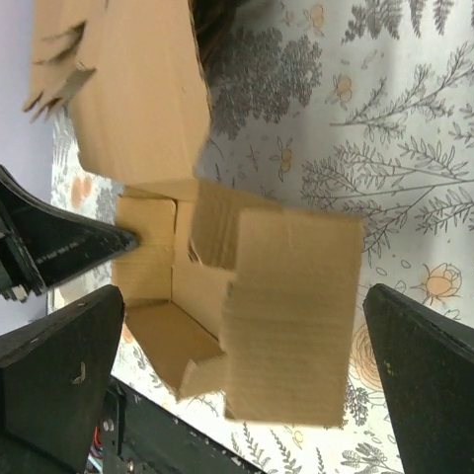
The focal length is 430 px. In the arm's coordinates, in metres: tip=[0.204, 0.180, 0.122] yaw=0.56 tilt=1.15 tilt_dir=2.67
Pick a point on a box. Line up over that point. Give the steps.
Box: pixel (231, 323)
Going straight down, the gripper lands at: (279, 291)
Gap right in the picture ≈ -0.014 m
Gap up in the picture ≈ -0.013 m
Picture right, in the arm's axes = (cos(yaw), sin(yaw)) = (cos(0.56), sin(0.56)) = (0.847, 0.531)
Picture up, in the arm's axes = (-sin(yaw), cos(yaw)) = (-0.531, 0.847)
Move = gap right * picture right + gap up * picture up = -0.014 * (0.847, 0.531) + (-0.013) * (-0.531, 0.847) = (-0.005, -0.018) m
Goal = tip + move = (0.204, 0.180) + (-0.005, -0.018) = (0.199, 0.162) m
Length of the move = sqrt((-0.005)^2 + (-0.018)^2) = 0.019 m
Already lined up (within 0.02 m)? 0.019 < 0.02, so yes
